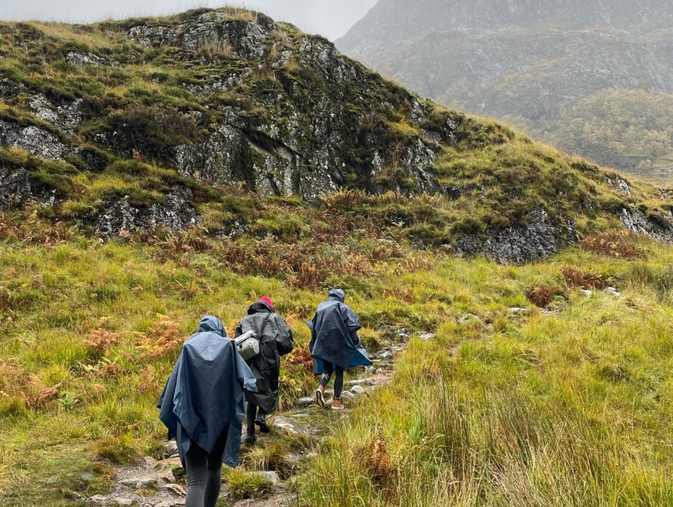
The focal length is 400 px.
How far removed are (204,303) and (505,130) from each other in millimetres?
20237

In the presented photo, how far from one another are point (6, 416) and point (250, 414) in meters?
2.93

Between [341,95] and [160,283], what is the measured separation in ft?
46.0

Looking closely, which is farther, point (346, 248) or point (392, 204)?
point (392, 204)

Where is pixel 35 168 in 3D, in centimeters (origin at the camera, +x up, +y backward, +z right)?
(257, -1212, -911)

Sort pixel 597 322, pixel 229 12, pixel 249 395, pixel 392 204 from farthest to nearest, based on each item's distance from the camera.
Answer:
pixel 229 12, pixel 392 204, pixel 597 322, pixel 249 395

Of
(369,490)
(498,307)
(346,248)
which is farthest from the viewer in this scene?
(346,248)

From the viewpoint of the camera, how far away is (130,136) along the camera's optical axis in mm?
14719

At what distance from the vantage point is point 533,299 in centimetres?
1181

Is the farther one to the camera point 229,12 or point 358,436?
point 229,12

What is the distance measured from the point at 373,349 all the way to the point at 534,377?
128 inches

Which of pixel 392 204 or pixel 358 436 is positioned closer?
pixel 358 436

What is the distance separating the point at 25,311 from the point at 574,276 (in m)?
14.8

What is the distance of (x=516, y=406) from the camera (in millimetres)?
4191

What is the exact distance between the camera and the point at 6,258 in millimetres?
9141

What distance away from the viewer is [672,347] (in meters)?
7.07

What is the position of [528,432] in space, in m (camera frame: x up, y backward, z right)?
(-1.69, -3.79, 1.81)

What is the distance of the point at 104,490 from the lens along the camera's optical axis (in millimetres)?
3836

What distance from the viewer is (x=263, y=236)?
44.5 ft

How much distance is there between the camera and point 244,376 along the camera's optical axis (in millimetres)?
3623

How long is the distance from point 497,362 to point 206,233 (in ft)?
31.1

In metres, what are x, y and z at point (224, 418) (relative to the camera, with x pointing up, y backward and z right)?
(-1.45, -3.53, -0.98)

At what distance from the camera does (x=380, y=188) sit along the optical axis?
707 inches
